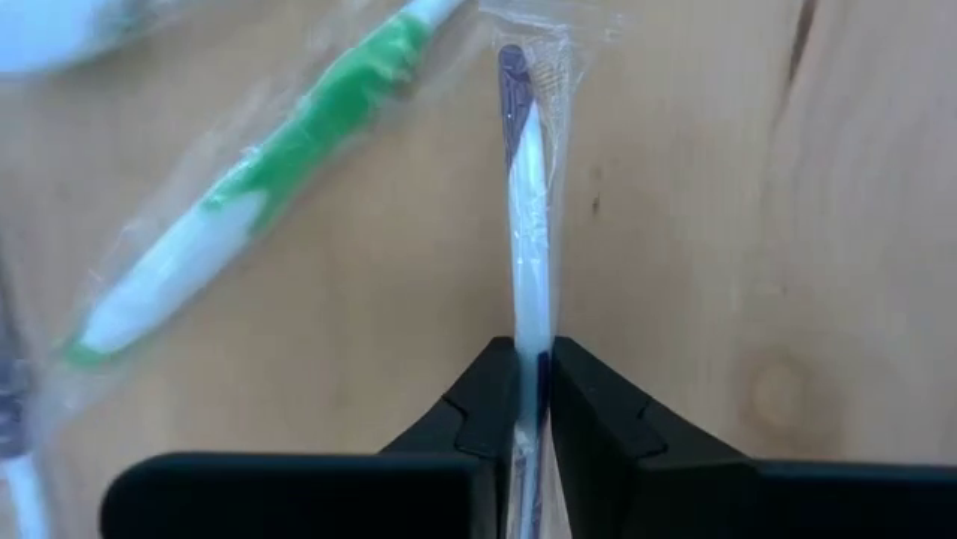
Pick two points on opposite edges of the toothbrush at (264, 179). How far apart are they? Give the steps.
Physical size ≈ 1.4 cm
Endpoints: (244, 159), (287, 202)
Size in the image = √((287 - 244)² + (202 - 159)²) = 61 px
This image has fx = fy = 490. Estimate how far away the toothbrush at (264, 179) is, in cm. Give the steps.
Distance = focal length · physical size / size in the image = 490 · 1.4 / 61 = 11.2 cm
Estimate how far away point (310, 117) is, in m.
0.106
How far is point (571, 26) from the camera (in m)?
0.100
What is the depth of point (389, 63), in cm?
10.2
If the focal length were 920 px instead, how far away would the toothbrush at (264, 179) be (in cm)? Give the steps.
Distance = focal length · physical size / size in the image = 920 · 1.4 / 61 = 21.1 cm
